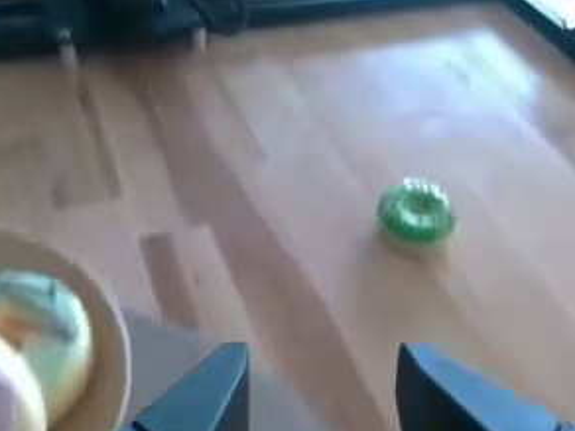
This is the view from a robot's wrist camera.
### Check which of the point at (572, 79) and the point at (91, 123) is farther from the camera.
The point at (572, 79) is more distant.

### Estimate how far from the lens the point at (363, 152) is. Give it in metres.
I'd estimate 0.467 meters.

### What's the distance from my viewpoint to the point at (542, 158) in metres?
Roughly 0.476 meters from the viewpoint.

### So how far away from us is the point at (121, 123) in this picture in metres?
It's 0.475 meters away.

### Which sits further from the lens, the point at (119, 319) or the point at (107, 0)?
The point at (107, 0) lies farther out.

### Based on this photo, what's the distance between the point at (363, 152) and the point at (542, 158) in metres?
Best guess: 0.132 meters.

